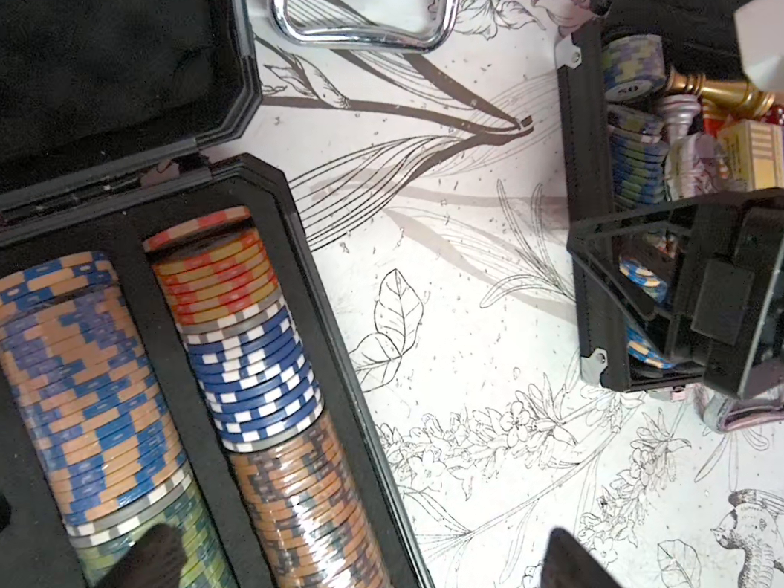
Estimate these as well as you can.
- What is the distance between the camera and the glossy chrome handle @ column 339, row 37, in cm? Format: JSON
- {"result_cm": 26}
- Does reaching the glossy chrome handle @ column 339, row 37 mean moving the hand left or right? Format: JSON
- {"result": "left"}
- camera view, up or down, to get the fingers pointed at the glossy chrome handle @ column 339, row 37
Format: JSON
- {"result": "up"}
